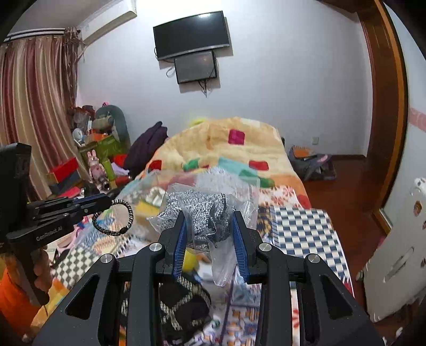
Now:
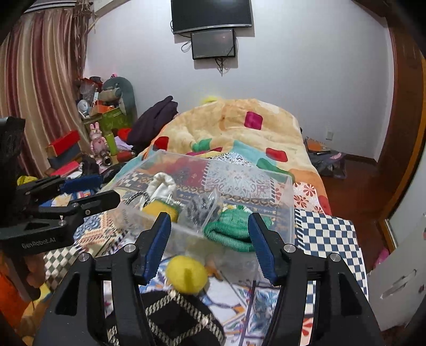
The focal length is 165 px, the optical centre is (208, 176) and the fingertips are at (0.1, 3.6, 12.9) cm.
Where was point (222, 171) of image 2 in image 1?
[207, 183]
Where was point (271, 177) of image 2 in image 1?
[249, 183]
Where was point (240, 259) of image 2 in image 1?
[223, 247]
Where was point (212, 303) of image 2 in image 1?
[201, 280]
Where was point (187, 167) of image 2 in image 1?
[178, 183]
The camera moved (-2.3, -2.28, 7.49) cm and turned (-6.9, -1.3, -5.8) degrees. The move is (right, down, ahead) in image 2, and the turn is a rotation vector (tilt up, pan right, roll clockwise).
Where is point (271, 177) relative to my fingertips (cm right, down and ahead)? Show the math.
Same point in image 1: (249, 183)
Lens distortion: too large to triangulate
Depth by eye ≈ 27.1 cm
Right of the camera ≈ 10.9 cm
Down from the camera ≈ 0.2 cm
From the fingertips = (right, down, depth) − fingertips = (10.9, 0.2, 27.1) − (0.1, 3.6, 12.9) = (10.8, -3.4, 14.2) cm
Between the fingers? no
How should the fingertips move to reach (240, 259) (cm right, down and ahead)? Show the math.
Same point in image 1: (223, 247)
Lens distortion: too large to triangulate
Depth by eye ≈ 15.3 cm
Right of the camera ≈ 3.3 cm
Down from the camera ≈ 8.5 cm
From the fingertips = (right, down, depth) − fingertips = (3.3, 8.5, 15.3) − (0.1, 3.6, 12.9) = (3.2, 4.9, 2.4) cm
Between the fingers? no
